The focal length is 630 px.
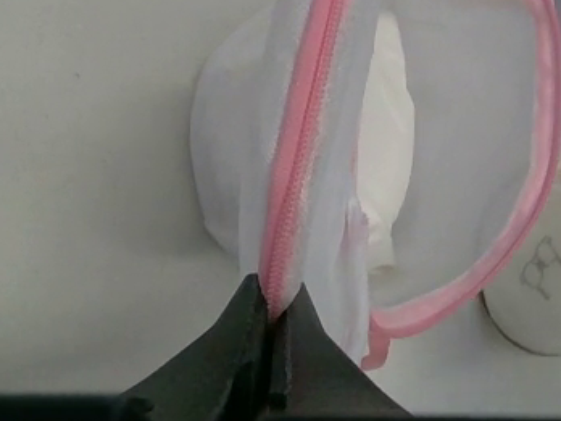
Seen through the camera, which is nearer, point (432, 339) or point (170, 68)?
point (170, 68)

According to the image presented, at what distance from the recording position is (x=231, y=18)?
37.7 cm

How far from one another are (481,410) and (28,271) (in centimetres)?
39.8

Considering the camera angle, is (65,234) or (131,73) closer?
(65,234)

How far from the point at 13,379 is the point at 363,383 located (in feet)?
0.780

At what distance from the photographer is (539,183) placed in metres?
0.278

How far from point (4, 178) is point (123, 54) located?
0.295 ft

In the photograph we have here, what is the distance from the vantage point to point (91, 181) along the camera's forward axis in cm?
31.1

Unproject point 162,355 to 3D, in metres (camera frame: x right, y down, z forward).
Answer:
(-0.061, 0.075, 0.330)

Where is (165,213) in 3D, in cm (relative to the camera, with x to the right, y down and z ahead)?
(-6.1, 0.2, 33.7)

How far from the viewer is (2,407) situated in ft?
0.112

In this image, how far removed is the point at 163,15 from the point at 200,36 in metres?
0.025

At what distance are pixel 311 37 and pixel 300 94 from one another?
12 millimetres

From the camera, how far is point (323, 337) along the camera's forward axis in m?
0.104

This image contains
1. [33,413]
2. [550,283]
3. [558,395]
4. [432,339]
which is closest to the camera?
[33,413]

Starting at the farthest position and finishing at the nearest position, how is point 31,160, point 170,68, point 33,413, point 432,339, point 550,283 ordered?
point 550,283, point 432,339, point 170,68, point 31,160, point 33,413

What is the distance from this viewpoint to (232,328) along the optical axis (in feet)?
0.354

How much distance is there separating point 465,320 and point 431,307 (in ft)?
0.928

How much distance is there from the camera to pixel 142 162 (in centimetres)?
33.0

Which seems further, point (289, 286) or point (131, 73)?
point (131, 73)

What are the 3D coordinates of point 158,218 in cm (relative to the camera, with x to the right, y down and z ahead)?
(-6.4, 0.4, 33.4)

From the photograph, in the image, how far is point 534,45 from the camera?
11.48 inches

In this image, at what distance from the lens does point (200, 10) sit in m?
0.362
